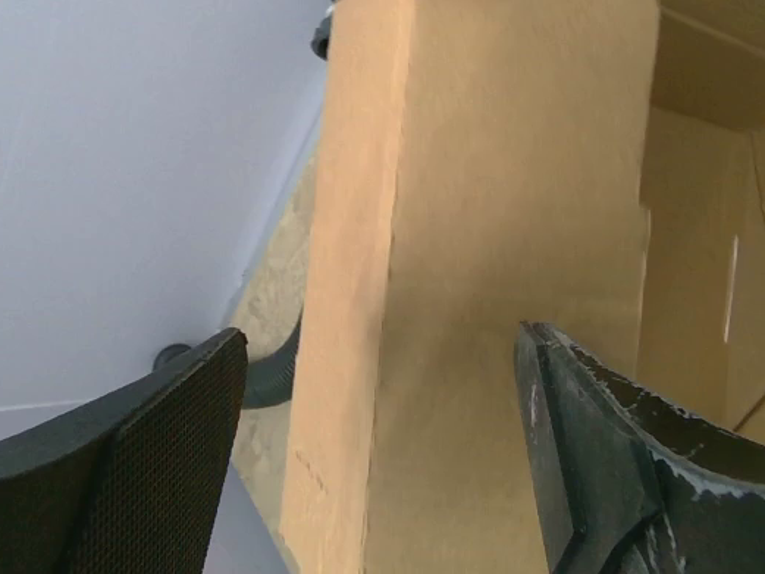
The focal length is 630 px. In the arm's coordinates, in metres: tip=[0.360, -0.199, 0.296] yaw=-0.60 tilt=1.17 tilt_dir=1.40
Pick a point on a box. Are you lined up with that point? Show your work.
Box: at (692, 218)
Where the gripper would land if it went straight down: (425, 330)
Offset right in the picture ~ -0.020 m (as if seen from straight overhead; perspective puts the point's pixel right of the landing spot)
Offset up in the picture ~ 0.060 m
Picture right, in the arm's axes = (cos(yaw), sin(yaw)) = (cos(-0.60), sin(-0.60)) = (0.825, -0.565)
Picture up, in the arm's axes = (-sin(yaw), cos(yaw)) = (0.565, 0.825)
Move = offset right * picture right + offset up * picture up = -0.020 * (0.825, -0.565) + 0.060 * (0.565, 0.825) = (0.017, 0.061) m
Goal = tip + move = (0.360, -0.199) + (0.017, 0.061) = (0.377, -0.138) m
Length of the move = sqrt(0.017**2 + 0.061**2) = 0.063 m
Lined up (within 0.02 m)? 0.063 >= 0.02, so no
